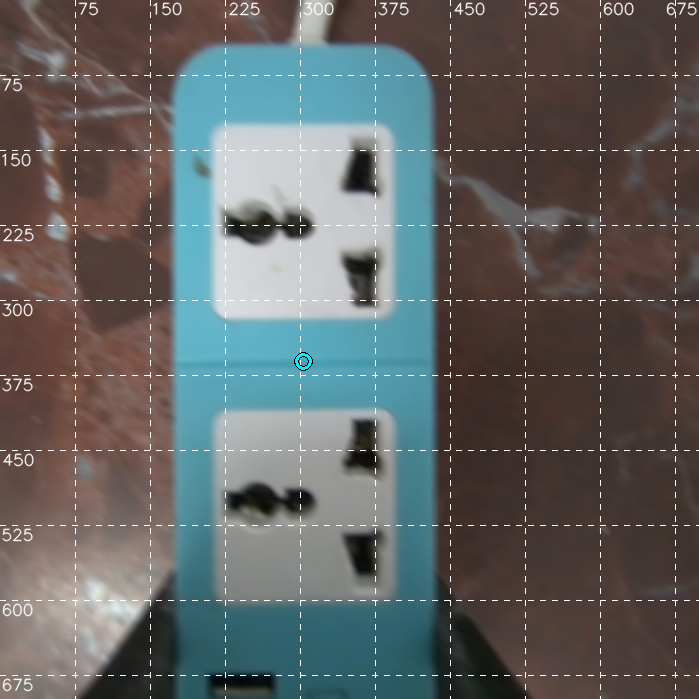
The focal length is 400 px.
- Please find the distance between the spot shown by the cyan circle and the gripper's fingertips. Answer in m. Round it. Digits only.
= 0.05
